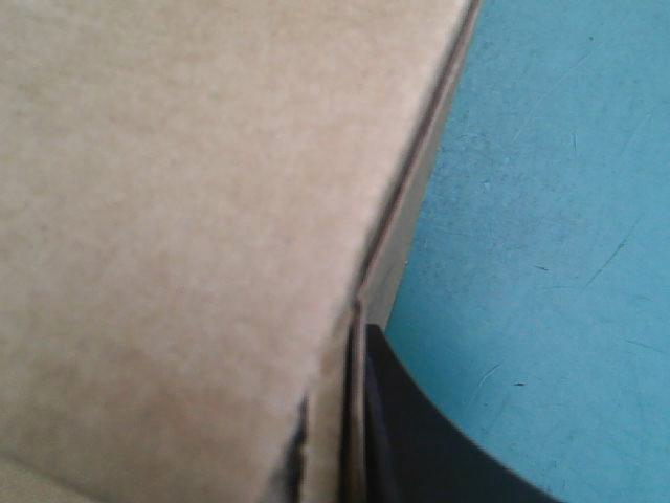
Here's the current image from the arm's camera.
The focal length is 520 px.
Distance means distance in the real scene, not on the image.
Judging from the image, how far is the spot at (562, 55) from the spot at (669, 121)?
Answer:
0.061 m
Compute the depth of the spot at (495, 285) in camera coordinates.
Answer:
0.253 m
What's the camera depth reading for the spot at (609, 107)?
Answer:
0.260 m
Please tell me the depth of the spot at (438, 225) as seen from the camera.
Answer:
0.262 m
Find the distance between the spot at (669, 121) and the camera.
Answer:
0.255 m
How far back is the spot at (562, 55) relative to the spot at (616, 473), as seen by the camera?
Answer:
0.035 m
